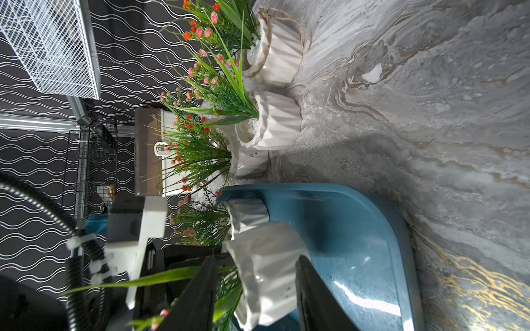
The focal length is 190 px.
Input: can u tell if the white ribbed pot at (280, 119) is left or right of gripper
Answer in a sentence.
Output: Horizontally, the white ribbed pot at (280, 119) is offset from the gripper to the right.
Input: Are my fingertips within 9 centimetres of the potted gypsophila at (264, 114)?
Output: No
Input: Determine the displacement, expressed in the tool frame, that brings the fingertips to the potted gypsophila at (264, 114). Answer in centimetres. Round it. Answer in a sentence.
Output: In the end effector's own frame, reaching the potted gypsophila at (264, 114) takes a move of 1 centimetre to the right, 3 centimetres up and 20 centimetres forward.
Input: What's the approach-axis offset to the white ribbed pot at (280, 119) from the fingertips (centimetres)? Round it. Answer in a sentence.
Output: Ignoring sideways offset, the white ribbed pot at (280, 119) is ahead of the fingertips along the approach axis by 21 centimetres.
